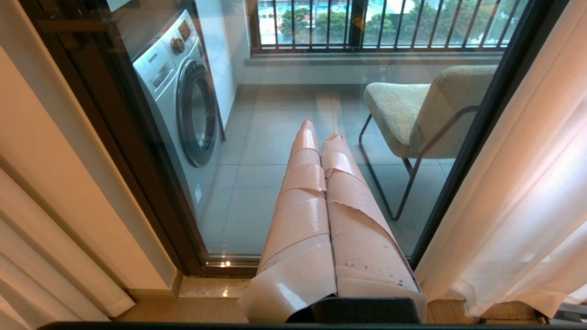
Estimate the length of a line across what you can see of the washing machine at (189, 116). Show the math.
Actual size ~ 17.2 cm
Edge pixels: (158, 129), (216, 106)
Size in pixels = sqrt((216 - 158)**2 + (129 - 106)**2) = 62 px
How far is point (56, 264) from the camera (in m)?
0.900
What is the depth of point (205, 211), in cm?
113.1
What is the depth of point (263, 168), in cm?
96.0
